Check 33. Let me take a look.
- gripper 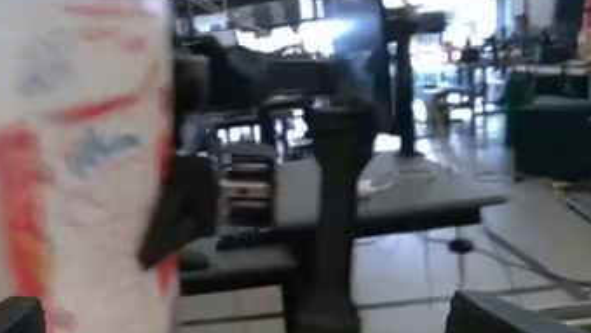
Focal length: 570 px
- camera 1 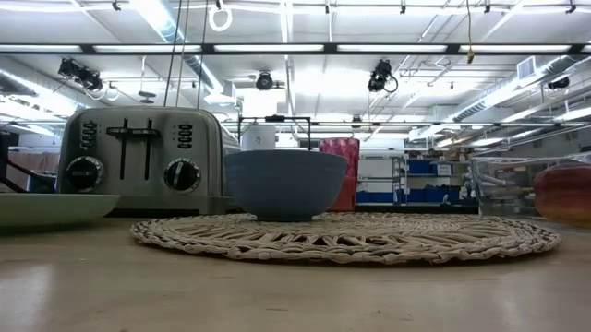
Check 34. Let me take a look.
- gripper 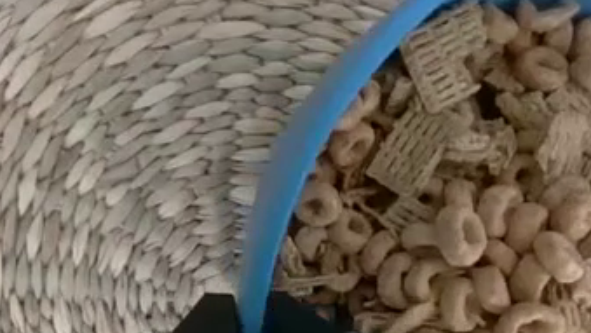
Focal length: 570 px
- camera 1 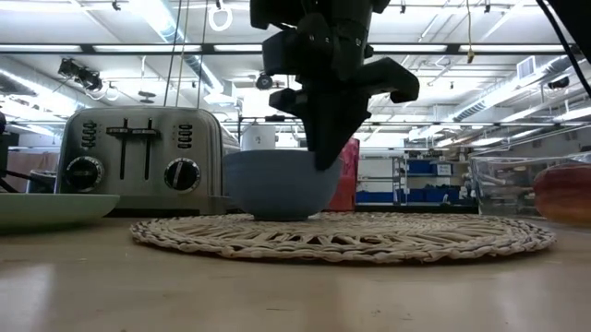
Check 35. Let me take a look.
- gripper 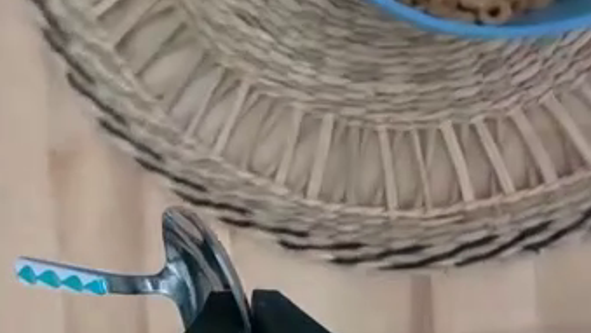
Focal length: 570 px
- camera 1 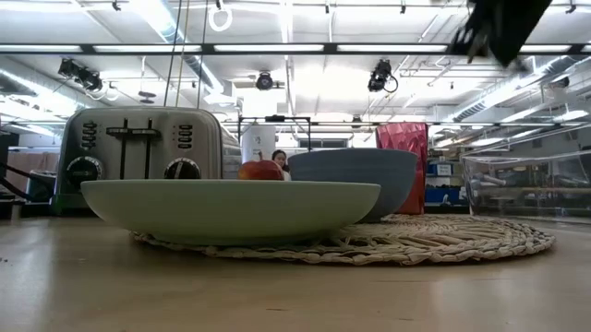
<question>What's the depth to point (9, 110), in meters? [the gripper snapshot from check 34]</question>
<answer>0.14 metres</answer>
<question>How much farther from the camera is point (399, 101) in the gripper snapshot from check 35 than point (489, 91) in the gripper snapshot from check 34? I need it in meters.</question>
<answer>0.12 metres</answer>
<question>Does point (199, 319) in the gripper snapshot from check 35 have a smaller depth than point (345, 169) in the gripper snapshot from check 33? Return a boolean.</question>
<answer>True</answer>
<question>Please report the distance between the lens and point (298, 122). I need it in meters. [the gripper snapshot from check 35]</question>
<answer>0.27 metres</answer>
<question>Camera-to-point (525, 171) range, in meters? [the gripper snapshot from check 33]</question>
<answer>5.11 metres</answer>
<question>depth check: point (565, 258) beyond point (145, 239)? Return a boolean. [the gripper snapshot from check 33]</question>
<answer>True</answer>
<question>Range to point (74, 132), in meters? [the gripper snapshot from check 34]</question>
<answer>0.15 metres</answer>
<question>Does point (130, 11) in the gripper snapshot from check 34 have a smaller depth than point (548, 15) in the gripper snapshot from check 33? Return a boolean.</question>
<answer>True</answer>
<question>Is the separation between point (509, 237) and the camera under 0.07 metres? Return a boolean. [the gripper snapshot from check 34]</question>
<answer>False</answer>
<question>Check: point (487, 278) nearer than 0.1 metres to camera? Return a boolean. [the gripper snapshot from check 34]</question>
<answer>False</answer>
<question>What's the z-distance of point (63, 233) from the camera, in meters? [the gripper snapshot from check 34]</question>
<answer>0.15 metres</answer>
